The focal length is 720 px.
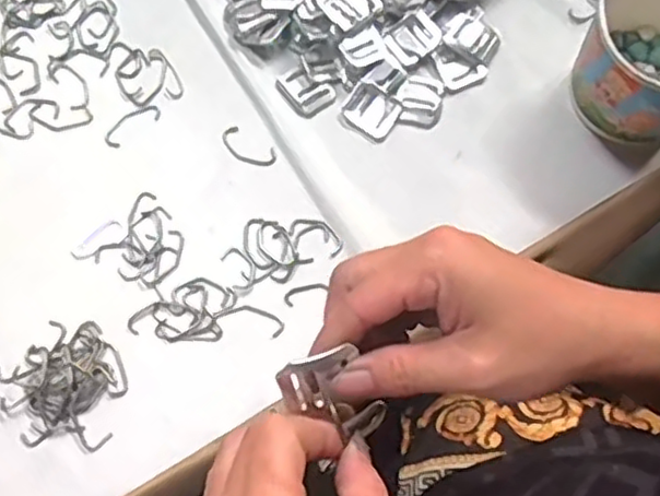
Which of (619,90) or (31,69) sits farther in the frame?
(31,69)

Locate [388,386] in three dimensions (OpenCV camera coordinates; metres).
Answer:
(0.023, 0.054, 0.279)

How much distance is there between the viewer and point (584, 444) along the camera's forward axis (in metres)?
0.403

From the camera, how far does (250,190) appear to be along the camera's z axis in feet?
1.503

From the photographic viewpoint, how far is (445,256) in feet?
0.877

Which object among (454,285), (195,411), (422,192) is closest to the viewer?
(454,285)

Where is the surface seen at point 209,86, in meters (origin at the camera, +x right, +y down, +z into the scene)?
(-0.081, -0.108, 0.484)

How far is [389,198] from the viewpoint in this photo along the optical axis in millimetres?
457

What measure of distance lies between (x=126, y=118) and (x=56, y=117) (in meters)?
0.046

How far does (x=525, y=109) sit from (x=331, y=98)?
130 millimetres

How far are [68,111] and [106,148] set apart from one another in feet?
0.126

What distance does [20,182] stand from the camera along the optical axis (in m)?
0.457

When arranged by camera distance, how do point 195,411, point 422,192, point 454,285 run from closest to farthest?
point 454,285, point 195,411, point 422,192

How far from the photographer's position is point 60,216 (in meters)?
0.450

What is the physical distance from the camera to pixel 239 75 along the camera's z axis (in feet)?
1.594

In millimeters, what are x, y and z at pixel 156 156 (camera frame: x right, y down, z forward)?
(-112, -59, 466)

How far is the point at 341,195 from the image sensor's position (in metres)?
0.458

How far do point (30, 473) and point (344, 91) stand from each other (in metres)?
0.304

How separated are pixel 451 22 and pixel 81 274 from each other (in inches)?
11.80

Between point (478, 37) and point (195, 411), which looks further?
point (478, 37)

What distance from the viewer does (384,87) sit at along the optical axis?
1.581ft

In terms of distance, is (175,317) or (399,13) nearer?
(175,317)

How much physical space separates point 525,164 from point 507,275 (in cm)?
22.1
